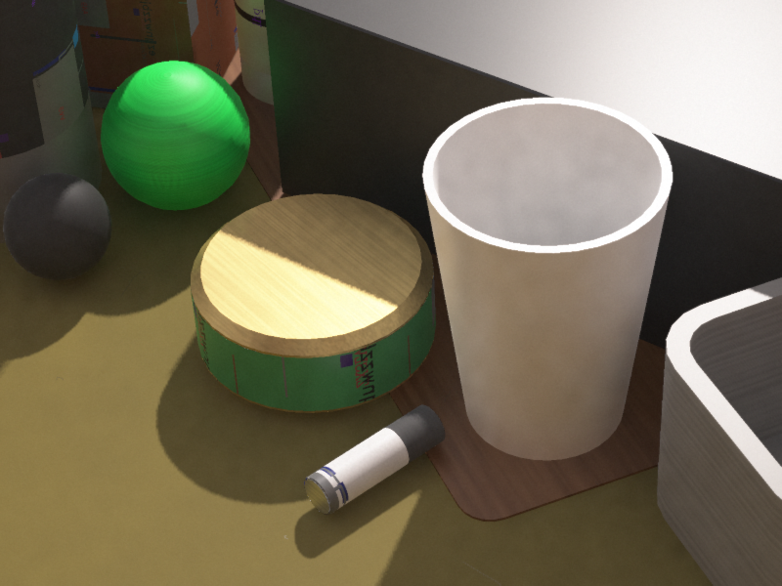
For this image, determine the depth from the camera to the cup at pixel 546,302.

about 64.9 centimeters

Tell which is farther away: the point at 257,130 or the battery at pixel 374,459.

the point at 257,130

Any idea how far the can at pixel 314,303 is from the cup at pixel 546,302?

about 10.2 centimeters

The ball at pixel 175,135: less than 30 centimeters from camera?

no

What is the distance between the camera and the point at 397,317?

about 71.6 centimeters

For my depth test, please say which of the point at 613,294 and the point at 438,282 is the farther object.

the point at 438,282

